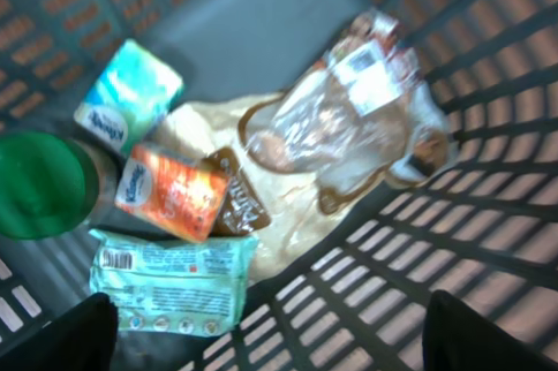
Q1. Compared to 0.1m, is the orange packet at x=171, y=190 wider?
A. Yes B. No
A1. B

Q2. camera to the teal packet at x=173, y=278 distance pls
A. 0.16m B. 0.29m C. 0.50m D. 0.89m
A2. B

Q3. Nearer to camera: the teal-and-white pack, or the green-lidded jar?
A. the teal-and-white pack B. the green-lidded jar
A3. B

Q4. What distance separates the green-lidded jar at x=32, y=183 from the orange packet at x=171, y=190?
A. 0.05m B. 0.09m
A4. B

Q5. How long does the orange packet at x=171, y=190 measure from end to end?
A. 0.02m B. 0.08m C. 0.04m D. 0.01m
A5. B

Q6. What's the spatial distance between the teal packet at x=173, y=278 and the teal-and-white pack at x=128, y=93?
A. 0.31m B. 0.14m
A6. B

